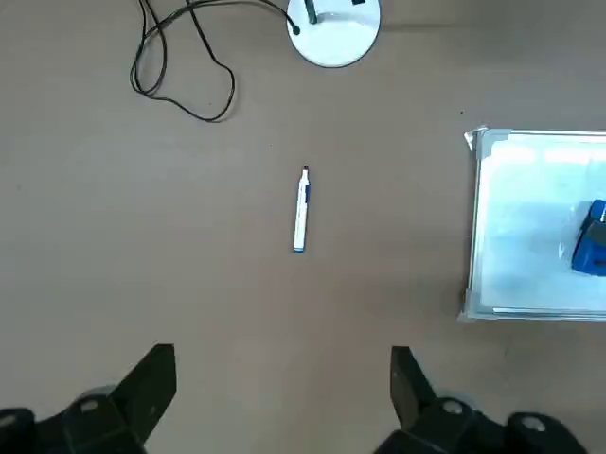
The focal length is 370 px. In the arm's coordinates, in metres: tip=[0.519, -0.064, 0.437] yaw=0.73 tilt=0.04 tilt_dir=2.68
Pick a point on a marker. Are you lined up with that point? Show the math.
Marker: pixel (304, 183)
Where the gripper would land: (308, 239)
Offset right in the image ≈ -0.005 m
Offset up in the image ≈ 0.088 m
Image right, in the arm's axes = (cos(yaw), sin(yaw)) = (cos(0.73), sin(0.73)) = (0.745, 0.667)
Image up, in the arm's axes = (-sin(yaw), cos(yaw)) = (-0.667, 0.745)
Move = offset right · image right + offset up · image up = -0.005 · (0.745, 0.667) + 0.088 · (-0.667, 0.745) = (-0.062, 0.062) m
Goal = tip + move = (0.519, -0.064) + (-0.062, 0.062) = (0.457, -0.002) m
Distance to move = √((-0.062)² + 0.062²) = 0.088 m
Lined up (within 0.02 m)? 0.088 ≥ 0.02, so no
